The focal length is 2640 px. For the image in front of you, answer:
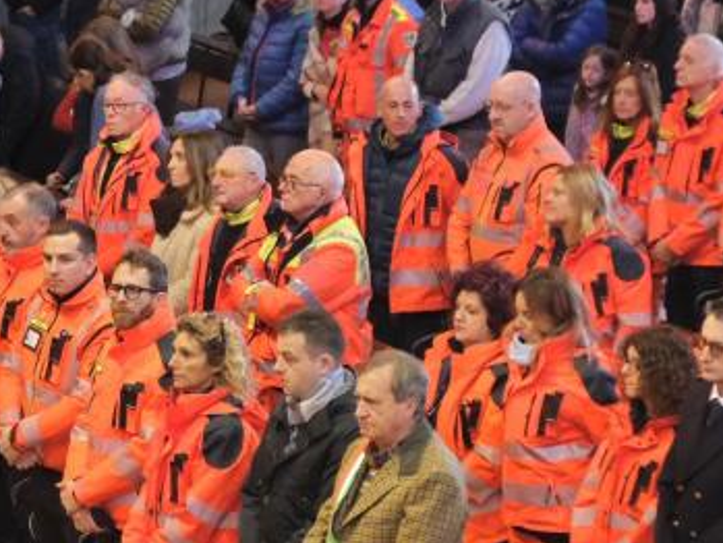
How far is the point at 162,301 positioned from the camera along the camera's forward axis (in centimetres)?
901

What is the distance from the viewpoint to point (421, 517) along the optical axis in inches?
287

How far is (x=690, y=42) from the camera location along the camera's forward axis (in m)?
12.1

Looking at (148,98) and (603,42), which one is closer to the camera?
(148,98)

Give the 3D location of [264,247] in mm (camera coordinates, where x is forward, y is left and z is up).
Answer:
(10145, 374, 92)

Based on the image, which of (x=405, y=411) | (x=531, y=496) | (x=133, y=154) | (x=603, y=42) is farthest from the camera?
(x=603, y=42)

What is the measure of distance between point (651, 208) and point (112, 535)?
4.07m

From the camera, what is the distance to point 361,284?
999 centimetres

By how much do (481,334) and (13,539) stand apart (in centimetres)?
214

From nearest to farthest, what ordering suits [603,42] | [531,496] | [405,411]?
[405,411] → [531,496] → [603,42]

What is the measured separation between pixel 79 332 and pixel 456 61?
14.1ft

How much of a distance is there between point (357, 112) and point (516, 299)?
15.6 ft

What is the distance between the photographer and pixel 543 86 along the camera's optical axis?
14.1 meters

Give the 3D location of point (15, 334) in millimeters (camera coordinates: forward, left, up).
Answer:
(9688, 1275, -232)

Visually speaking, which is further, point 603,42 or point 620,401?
point 603,42

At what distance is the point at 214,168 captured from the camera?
1035 centimetres

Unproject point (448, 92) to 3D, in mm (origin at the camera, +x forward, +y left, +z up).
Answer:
(13214, -431, 890)

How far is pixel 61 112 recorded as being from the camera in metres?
13.4

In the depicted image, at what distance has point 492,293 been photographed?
8.94m

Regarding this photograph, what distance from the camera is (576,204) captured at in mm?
10047

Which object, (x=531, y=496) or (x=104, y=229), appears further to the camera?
(x=104, y=229)

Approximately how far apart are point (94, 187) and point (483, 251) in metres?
1.79

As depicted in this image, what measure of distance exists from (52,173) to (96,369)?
4.67 metres
